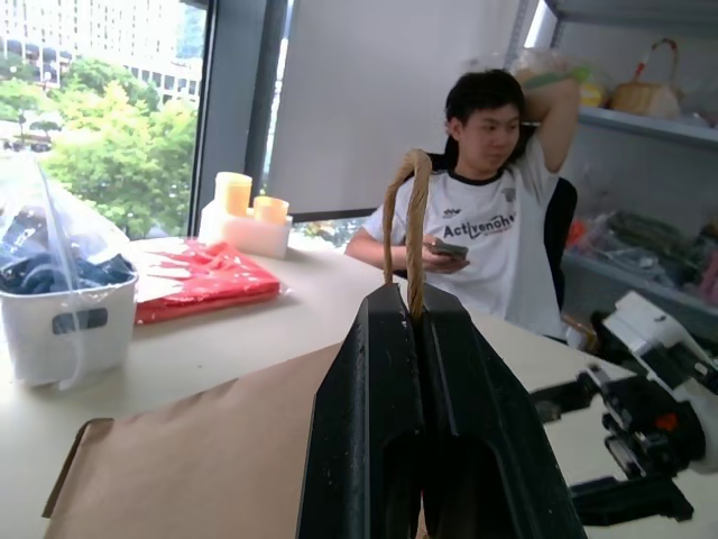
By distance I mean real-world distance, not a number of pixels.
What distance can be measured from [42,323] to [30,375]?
1.90 inches

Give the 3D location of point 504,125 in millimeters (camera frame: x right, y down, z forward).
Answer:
(307, -310, 943)

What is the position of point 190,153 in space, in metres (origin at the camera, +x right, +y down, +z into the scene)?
(-0.419, -0.287, 1.084)

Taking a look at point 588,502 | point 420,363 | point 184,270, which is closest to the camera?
point 420,363

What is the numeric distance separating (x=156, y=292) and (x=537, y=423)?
1.590 ft

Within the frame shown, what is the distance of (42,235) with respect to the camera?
1.151 ft

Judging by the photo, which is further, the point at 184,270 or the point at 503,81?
the point at 503,81

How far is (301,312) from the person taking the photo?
57.8 cm

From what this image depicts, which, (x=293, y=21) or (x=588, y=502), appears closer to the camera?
(x=588, y=502)

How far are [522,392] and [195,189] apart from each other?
113.1cm

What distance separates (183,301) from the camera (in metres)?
0.487

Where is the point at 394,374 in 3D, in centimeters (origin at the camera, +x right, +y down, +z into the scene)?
(0.5, 1.5, 6.3)

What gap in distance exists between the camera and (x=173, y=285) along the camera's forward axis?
19.87 inches

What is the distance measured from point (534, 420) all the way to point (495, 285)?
3.300 ft

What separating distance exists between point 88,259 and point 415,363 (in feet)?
1.283

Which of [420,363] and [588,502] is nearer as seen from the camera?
[420,363]

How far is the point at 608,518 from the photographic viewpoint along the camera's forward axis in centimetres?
22.5

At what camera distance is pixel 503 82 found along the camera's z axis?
36.15 inches

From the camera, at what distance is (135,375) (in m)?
0.389

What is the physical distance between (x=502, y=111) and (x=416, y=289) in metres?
0.953

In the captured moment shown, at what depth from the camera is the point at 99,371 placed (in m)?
0.375

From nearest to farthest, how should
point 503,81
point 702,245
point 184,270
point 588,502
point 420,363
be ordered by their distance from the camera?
point 420,363 → point 588,502 → point 184,270 → point 503,81 → point 702,245

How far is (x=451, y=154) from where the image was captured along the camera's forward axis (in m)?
1.083
